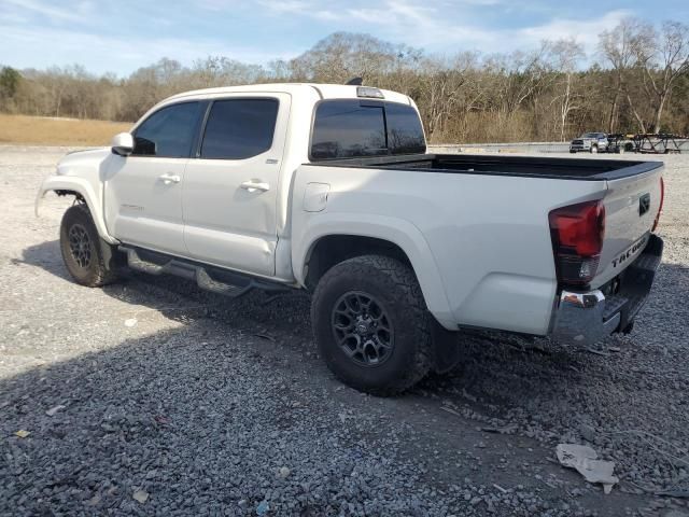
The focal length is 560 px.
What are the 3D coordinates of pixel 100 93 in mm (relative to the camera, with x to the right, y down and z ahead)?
(-32890, -22290, 75188)

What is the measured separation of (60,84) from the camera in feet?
253

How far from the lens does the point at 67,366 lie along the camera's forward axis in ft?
13.1

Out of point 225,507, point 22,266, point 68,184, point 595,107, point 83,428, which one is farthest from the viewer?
point 595,107

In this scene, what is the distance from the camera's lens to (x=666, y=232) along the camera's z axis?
29.0ft

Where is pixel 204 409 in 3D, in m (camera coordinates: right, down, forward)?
(-0.86, 0.93, 3.43)

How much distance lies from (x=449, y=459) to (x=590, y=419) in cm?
103

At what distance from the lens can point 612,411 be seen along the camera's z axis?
3.49 m

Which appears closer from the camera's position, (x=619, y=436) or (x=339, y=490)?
(x=339, y=490)

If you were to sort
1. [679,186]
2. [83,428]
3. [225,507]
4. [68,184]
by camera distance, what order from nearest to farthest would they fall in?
[225,507] → [83,428] → [68,184] → [679,186]

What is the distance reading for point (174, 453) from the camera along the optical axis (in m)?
2.96

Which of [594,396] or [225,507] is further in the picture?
[594,396]

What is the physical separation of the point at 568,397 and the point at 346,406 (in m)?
1.48

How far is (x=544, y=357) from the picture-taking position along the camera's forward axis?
169 inches

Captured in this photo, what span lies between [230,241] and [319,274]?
804 mm

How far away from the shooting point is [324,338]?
377cm

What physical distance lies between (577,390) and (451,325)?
3.92 ft

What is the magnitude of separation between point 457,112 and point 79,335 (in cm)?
4671

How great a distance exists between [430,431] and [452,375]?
0.84 m

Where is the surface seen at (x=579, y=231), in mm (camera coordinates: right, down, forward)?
(1157, -135, 2742)

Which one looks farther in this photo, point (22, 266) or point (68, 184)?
point (22, 266)

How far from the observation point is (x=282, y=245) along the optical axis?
13.2ft

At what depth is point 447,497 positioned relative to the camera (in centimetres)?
268
